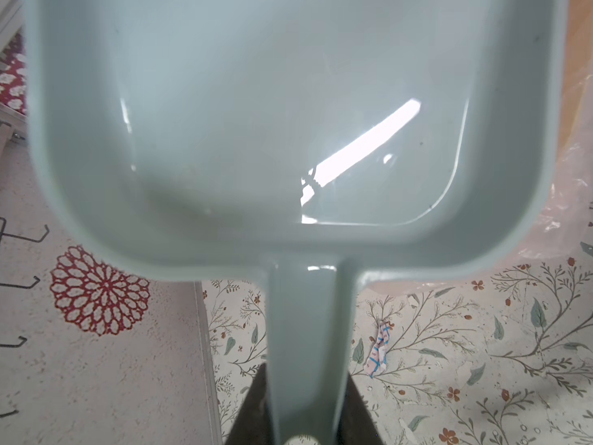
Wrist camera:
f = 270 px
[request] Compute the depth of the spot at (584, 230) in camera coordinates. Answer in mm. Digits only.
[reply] 325
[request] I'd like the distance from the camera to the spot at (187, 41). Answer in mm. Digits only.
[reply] 66
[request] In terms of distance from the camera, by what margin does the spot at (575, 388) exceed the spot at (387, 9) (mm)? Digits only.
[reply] 223
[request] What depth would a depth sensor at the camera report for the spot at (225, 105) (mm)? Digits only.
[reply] 69
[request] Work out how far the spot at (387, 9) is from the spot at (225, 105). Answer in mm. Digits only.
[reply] 45
